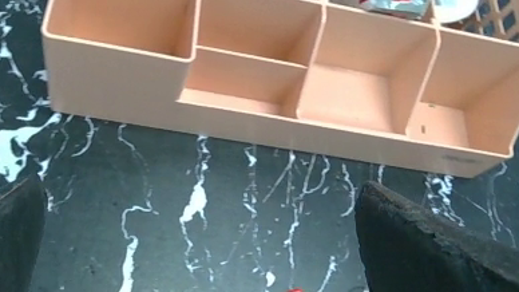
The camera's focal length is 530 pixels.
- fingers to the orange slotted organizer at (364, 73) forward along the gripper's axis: 8 in
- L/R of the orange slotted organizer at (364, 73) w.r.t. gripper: right
